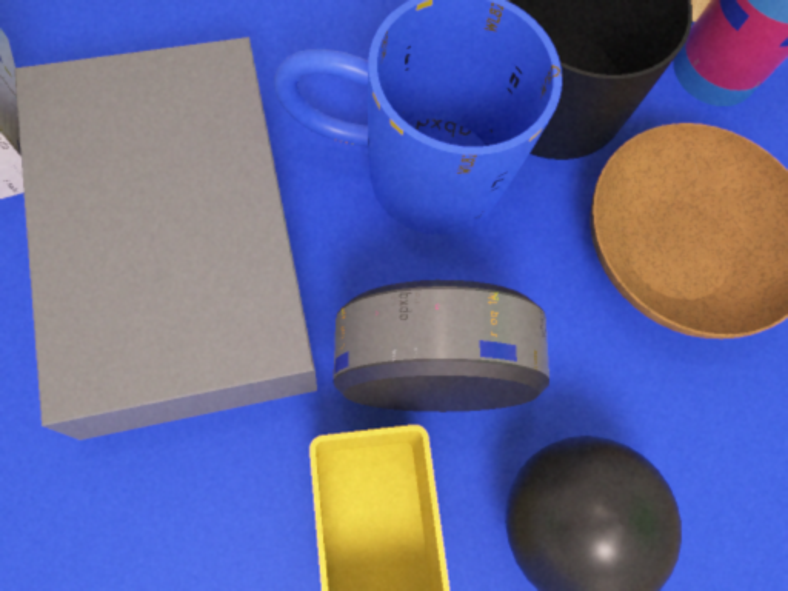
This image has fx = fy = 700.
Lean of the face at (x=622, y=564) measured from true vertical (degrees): 66
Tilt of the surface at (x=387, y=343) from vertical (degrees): 55
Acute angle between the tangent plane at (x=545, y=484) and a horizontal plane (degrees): 53
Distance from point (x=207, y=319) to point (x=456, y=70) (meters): 0.163
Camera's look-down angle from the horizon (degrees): 71
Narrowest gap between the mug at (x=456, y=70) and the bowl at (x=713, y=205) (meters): 0.038
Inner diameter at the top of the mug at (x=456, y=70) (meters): 0.070
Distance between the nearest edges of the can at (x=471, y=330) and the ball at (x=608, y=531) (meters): 0.018
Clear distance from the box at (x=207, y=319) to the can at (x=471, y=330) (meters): 0.007
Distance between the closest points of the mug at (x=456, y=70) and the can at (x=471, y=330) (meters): 0.049
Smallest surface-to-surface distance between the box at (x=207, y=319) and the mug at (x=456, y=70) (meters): 0.007
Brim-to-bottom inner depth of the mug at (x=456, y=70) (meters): 0.084
